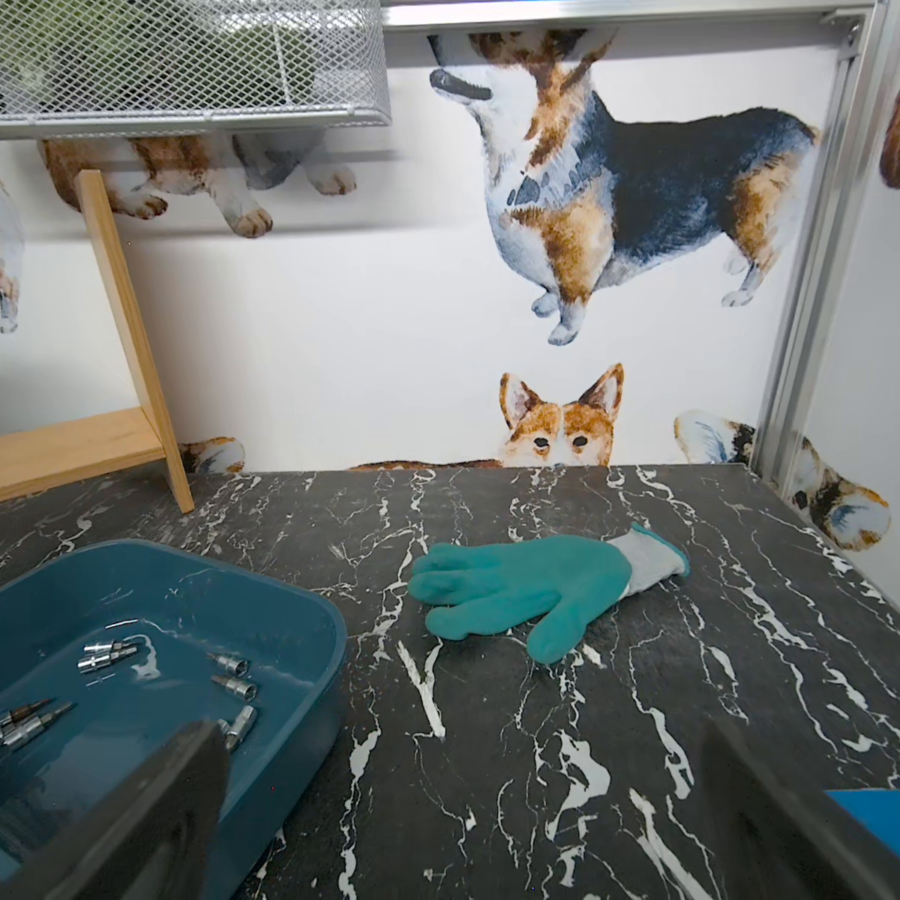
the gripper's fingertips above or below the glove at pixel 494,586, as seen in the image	below
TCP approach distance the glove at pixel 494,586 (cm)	24.8
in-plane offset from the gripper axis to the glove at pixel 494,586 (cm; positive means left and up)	(-2.0, -17.3)
